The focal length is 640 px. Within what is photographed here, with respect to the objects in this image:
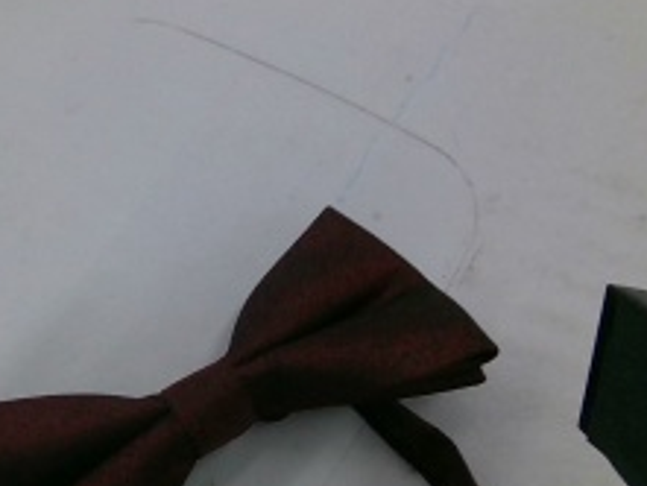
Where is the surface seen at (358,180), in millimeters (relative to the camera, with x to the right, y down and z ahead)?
(9, -18, 184)

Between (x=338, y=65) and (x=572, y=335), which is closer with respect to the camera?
(x=572, y=335)

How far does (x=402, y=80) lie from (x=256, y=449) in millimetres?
118

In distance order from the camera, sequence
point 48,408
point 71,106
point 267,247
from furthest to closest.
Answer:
point 71,106, point 267,247, point 48,408

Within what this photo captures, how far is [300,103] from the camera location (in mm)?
196

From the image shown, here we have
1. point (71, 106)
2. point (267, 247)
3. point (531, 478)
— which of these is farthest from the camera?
point (71, 106)

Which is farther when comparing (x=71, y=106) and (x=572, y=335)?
(x=71, y=106)

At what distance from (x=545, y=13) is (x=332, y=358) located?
141mm

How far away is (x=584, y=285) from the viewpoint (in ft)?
0.559

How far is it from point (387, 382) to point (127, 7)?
159 millimetres

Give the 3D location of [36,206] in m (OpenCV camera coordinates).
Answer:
(-0.084, -0.011, 0.177)

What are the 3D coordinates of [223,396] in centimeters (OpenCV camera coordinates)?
(-2.1, 3.2, 13.0)

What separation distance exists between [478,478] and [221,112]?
123 mm

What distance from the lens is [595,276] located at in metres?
0.172

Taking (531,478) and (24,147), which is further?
(24,147)

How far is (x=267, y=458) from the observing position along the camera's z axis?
0.478 feet

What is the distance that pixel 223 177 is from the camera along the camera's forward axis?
18.3cm

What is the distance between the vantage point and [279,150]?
188mm

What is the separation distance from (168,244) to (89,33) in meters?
0.089

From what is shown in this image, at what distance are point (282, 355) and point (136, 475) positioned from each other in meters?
0.039

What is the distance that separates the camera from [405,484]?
145 millimetres

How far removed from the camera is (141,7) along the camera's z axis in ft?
0.708

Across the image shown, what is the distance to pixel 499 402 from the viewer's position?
0.155 meters
